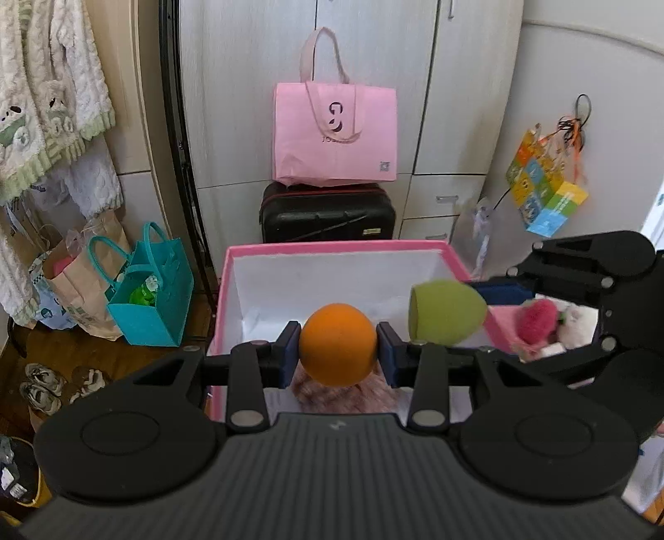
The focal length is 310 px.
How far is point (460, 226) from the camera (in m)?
1.17
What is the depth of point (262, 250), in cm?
25.8
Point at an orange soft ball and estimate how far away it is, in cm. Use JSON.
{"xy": [337, 338], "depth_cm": 13.4}
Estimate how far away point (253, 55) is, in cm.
64.8
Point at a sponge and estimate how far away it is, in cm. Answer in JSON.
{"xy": [446, 312], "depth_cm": 15.3}
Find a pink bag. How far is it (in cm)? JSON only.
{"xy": [335, 133], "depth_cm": 73.0}
